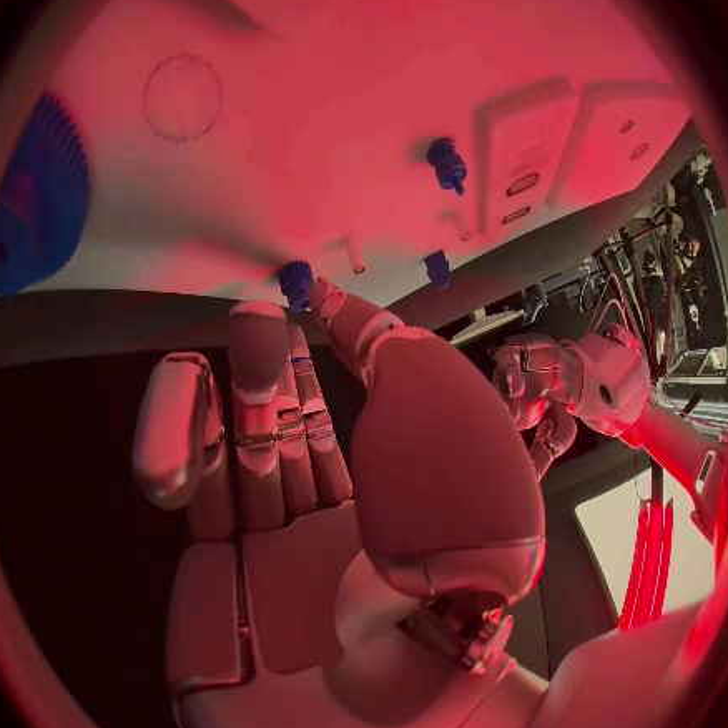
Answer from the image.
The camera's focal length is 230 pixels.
Between the point at column 461, row 246 and the point at column 388, row 210, the nearer to the camera turns out to be the point at column 388, row 210.
The 3D distance between the point at column 451, row 210 and the point at column 378, row 261 comes to 0.065m.
The distance between the lens and the point at column 451, row 210 is 0.136m.
